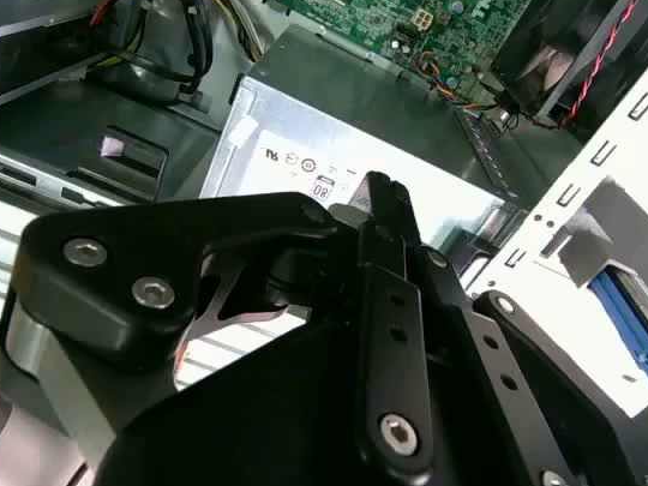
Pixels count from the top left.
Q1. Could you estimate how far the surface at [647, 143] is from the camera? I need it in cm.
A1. The depth is 35.1 centimeters.

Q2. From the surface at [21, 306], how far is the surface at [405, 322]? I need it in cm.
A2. Somewhere around 6.3 centimeters.

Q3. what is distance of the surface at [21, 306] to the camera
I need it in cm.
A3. Estimated at 7.6 centimeters.

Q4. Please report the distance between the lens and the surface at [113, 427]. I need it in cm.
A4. It's about 6.5 centimeters away.

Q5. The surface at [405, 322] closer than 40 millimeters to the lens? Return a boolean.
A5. false

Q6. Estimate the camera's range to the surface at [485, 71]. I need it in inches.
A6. The surface at [485, 71] sits about 12.5 inches away.

